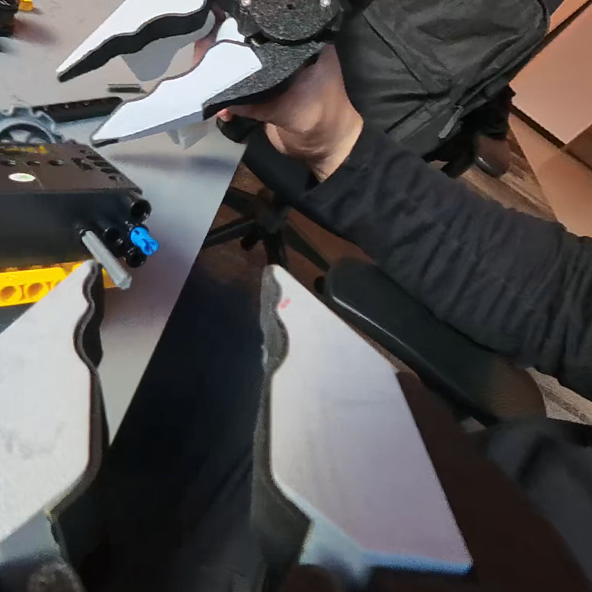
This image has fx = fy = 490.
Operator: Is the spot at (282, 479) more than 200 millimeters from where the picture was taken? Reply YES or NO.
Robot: NO
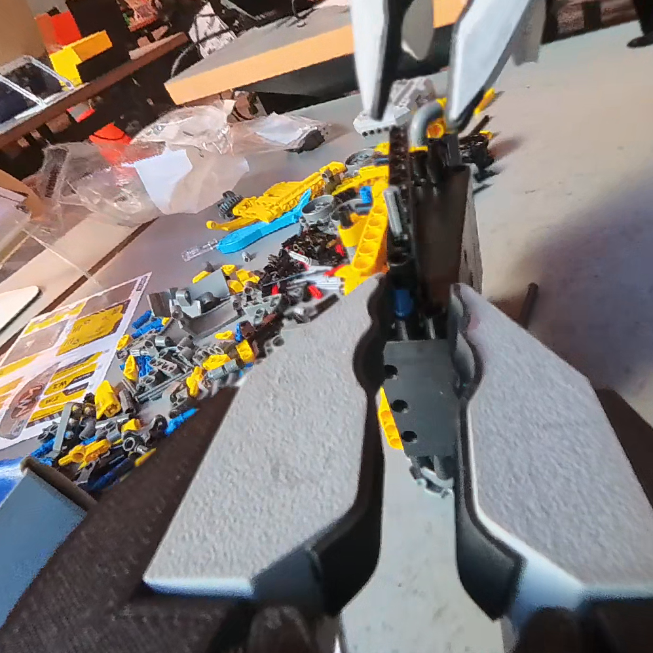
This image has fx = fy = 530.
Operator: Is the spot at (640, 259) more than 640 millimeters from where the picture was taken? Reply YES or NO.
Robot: NO
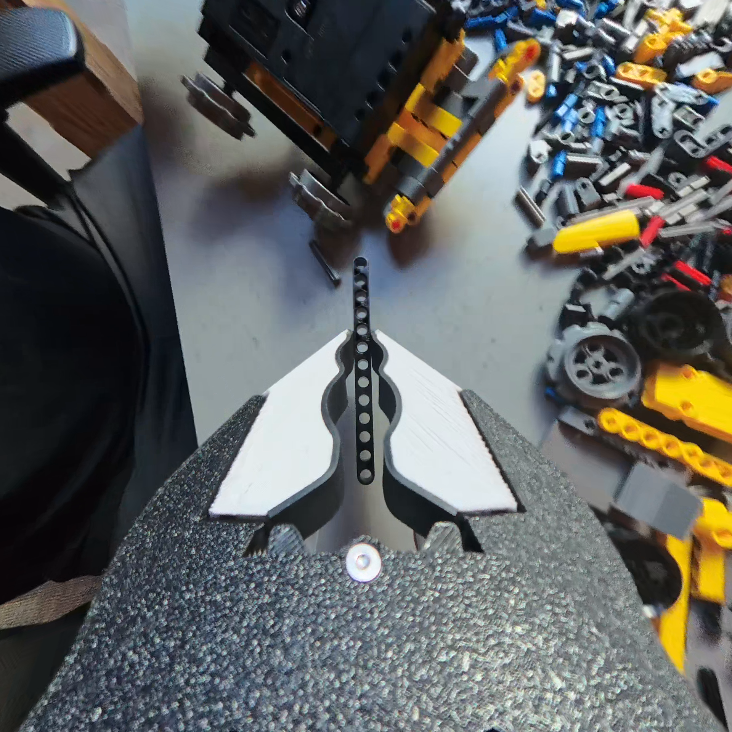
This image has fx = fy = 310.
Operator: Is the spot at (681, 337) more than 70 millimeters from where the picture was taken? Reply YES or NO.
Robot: YES
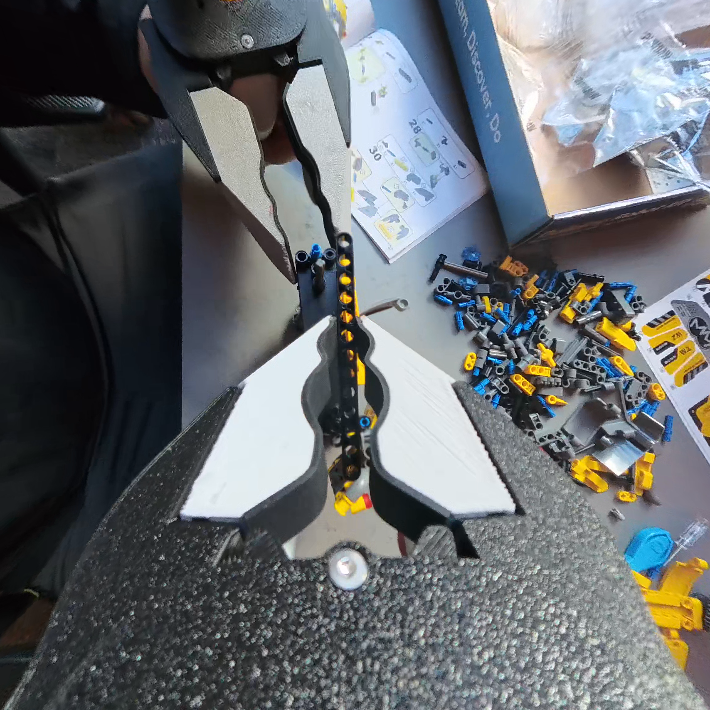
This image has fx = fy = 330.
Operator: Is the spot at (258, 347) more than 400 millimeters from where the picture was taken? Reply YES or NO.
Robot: NO
